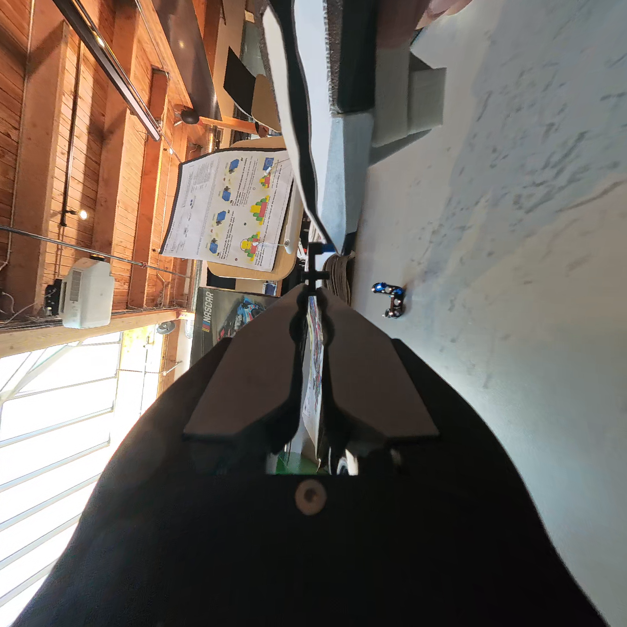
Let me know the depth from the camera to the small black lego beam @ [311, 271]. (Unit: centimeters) The camera is 14.1cm from the small black lego beam @ [311, 271].
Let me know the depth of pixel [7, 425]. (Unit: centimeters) The camera is 359.2cm from pixel [7, 425].
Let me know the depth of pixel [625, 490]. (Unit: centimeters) The camera is 6.9cm from pixel [625, 490].
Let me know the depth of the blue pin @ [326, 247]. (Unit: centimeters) The camera is 14.4cm from the blue pin @ [326, 247].
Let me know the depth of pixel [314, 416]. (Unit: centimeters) The camera is 38.7cm from pixel [314, 416].
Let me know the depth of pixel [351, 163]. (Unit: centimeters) The camera is 10.2cm from pixel [351, 163].
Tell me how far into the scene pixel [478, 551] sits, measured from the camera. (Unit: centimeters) About 4.3cm from the camera.
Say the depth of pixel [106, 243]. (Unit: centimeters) I'd estimate 401.6cm.
